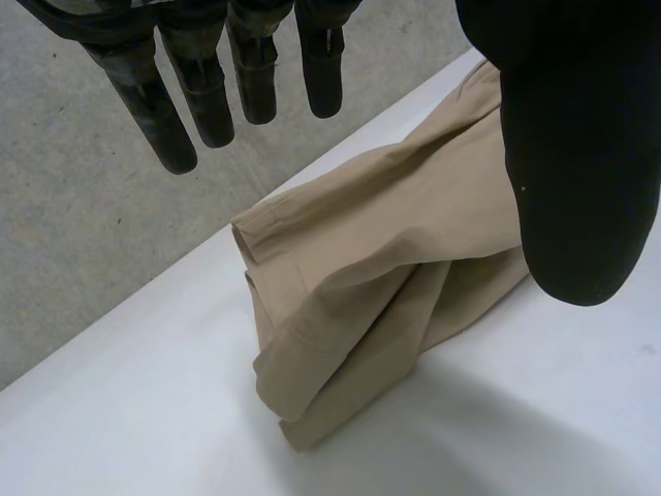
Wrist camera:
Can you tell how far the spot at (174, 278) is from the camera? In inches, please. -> 23.5
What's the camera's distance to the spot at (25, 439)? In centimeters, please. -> 42.6
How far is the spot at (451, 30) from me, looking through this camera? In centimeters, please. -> 83.1
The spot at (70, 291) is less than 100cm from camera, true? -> yes
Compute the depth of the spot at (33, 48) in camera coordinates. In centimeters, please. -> 52.1
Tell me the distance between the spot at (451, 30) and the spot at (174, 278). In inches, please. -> 28.7
